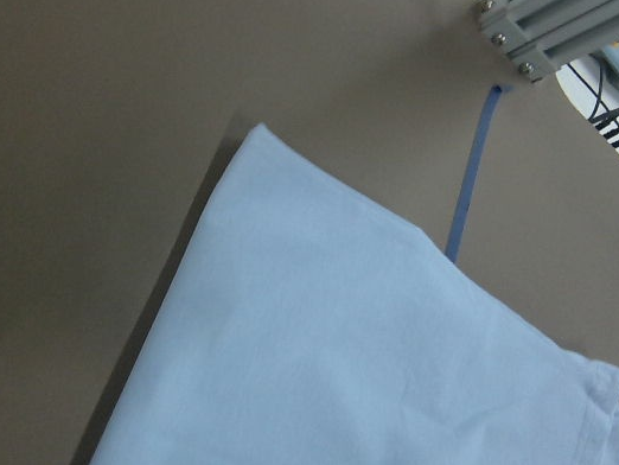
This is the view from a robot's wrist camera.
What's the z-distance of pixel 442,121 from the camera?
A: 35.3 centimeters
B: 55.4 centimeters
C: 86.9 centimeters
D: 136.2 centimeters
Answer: A
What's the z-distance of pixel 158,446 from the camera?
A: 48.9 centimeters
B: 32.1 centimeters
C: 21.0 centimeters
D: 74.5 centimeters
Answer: C
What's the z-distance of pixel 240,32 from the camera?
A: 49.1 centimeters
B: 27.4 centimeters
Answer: B
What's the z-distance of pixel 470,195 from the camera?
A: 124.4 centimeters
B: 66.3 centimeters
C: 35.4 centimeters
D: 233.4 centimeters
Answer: C
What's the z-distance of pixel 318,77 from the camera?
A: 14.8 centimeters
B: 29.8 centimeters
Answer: B
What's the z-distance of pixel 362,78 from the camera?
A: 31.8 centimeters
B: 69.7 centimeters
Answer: A
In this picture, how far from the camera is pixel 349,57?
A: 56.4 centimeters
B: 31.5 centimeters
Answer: B
